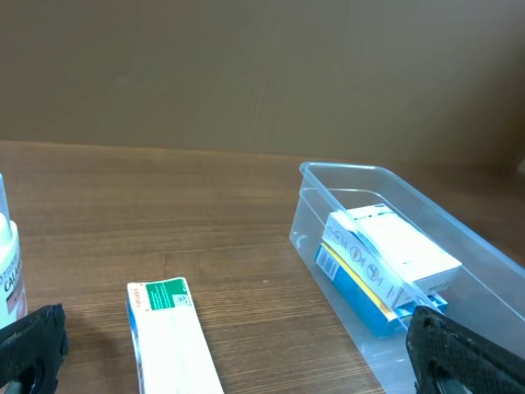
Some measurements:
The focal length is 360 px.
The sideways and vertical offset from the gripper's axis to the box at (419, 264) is 0.165 meters to the right and 0.125 meters down.
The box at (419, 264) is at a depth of 0.324 meters.
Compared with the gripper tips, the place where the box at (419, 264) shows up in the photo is higher.
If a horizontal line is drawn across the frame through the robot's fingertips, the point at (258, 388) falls below it.
